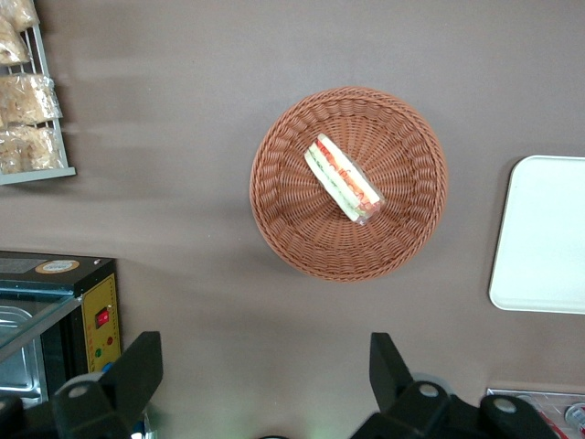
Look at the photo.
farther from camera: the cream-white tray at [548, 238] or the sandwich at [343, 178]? the cream-white tray
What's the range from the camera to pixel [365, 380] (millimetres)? 672 mm
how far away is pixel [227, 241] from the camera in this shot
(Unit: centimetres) 61.9 cm
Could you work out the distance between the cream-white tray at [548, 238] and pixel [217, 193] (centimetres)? 56.2 cm
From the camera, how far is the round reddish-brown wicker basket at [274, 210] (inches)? 22.7 in
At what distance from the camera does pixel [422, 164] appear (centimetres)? 54.1 cm
